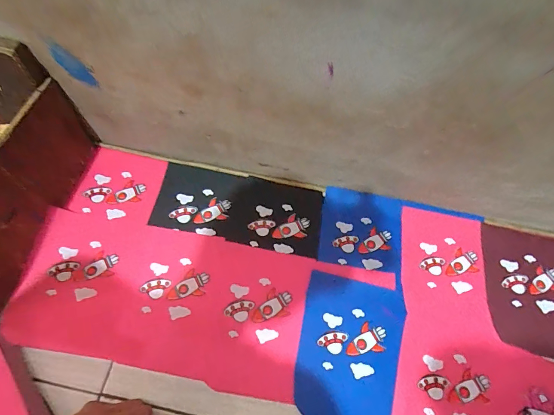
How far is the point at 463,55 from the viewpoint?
14.08 inches

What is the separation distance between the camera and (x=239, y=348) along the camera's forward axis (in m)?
0.517

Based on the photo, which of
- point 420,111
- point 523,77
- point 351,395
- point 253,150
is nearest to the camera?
point 523,77

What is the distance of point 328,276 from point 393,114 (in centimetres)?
28.1

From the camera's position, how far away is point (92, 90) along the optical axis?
578 mm

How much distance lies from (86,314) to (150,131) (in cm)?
34.1

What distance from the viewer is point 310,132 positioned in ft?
1.688

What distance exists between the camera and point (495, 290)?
58.6cm

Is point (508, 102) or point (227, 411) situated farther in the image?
point (227, 411)

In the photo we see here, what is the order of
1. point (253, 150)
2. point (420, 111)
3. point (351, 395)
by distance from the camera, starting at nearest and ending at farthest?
point (420, 111) → point (351, 395) → point (253, 150)

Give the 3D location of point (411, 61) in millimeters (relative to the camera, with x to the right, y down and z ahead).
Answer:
(152, -166, 378)

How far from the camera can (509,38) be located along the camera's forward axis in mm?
339

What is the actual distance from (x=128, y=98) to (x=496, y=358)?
73.6cm

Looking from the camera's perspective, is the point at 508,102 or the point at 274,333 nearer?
the point at 508,102

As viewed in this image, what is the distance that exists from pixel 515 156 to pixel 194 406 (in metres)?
0.576

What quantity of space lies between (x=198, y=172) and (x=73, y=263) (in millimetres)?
272

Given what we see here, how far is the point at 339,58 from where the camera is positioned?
0.403 m

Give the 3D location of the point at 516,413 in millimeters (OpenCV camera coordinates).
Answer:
(346, 298, 499)

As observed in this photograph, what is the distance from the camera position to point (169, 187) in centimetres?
64.6

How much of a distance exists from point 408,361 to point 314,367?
14.5cm

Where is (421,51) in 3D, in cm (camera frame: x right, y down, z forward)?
(15.8, -17.1, 36.5)

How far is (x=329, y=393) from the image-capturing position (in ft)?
1.627
